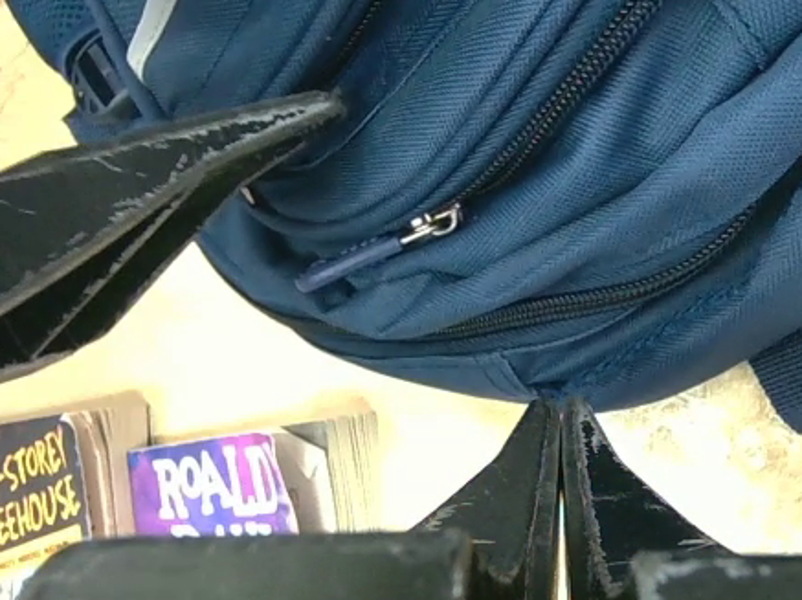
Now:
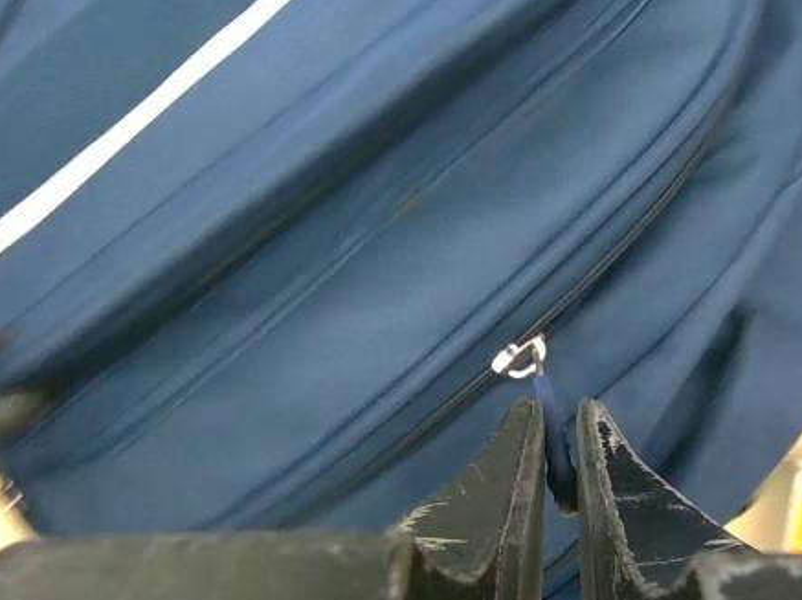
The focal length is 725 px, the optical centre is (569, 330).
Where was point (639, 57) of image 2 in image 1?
out of view
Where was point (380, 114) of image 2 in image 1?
out of view
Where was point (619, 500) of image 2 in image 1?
on the gripper
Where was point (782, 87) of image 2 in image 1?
out of view
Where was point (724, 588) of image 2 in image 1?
on the gripper
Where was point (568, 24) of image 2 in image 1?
out of view
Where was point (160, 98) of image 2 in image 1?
out of view
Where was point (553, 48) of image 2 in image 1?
out of view
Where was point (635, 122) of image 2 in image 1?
out of view
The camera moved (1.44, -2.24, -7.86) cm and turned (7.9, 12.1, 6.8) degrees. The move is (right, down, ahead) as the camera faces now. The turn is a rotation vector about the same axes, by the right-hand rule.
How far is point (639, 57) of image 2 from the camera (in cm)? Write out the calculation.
In image 1: out of view, so can't triangulate
Estimated depth ≈ 17.8 cm
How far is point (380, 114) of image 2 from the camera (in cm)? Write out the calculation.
In image 1: out of view, so can't triangulate
Estimated depth ≈ 16.0 cm
